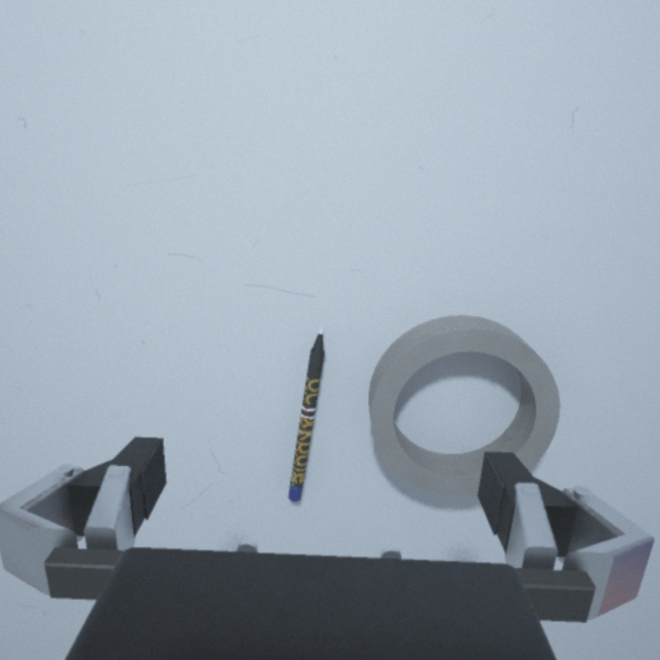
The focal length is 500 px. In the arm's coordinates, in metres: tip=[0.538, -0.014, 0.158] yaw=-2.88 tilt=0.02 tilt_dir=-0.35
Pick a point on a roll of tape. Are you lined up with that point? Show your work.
Roll of tape: at (465, 465)
Spot straight below the gripper: (329, 344)
Error right in the picture ≈ 0.083 m
Error up in the picture ≈ -0.067 m
Picture right, in the arm's axes = (cos(yaw), sin(yaw)) = (cos(-2.88), sin(-2.88)) = (-0.966, -0.259)
Picture up, in the arm's axes = (-sin(yaw), cos(yaw)) = (0.259, -0.966)
Move = error right × picture right + error up × picture up = 0.083 × (-0.966, -0.259) + (-0.067) × (0.259, -0.966) = (-0.098, 0.043) m
Target = tip + move = (0.538, -0.014) + (-0.098, 0.043) = (0.440, 0.029) m
Length of the move = √((-0.098)² + 0.043²) = 0.107 m
Lined up (within 0.02 m)? 0.107 ≥ 0.02, so no
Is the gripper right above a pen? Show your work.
Pen: at (307, 418)
Spot straight below the gripper: (329, 344)
Error right in the picture ≈ -0.010 m
Error up in the picture ≈ -0.043 m
Picture right, in the arm's axes = (cos(yaw), sin(yaw)) = (cos(-2.88), sin(-2.88)) = (-0.966, -0.259)
Picture up, in the arm's axes = (-sin(yaw), cos(yaw)) = (0.259, -0.966)
Move = error right × picture right + error up × picture up = -0.010 × (-0.966, -0.259) + (-0.043) × (0.259, -0.966) = (-0.001, 0.044) m
Target = tip + move = (0.538, -0.014) + (-0.001, 0.044) = (0.537, 0.030) m
Length of the move = √((-0.001)² + 0.044²) = 0.044 m
Lined up (within 0.02 m)? 0.044 ≥ 0.02, so no
